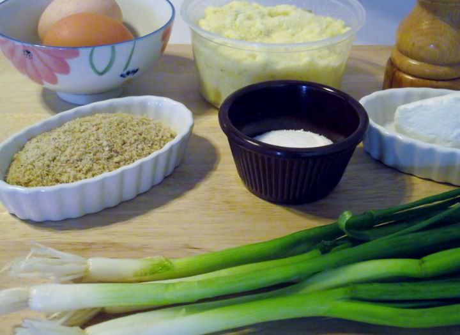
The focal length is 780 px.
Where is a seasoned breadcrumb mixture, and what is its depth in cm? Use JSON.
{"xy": [87, 148], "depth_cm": 44.9}
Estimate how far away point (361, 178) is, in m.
0.47
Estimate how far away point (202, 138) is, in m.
0.51
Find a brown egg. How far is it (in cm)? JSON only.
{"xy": [86, 31], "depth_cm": 50.1}
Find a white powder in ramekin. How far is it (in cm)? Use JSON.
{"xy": [294, 139], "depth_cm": 45.9}
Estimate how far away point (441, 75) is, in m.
0.51
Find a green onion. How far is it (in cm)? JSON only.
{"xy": [161, 264], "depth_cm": 39.1}
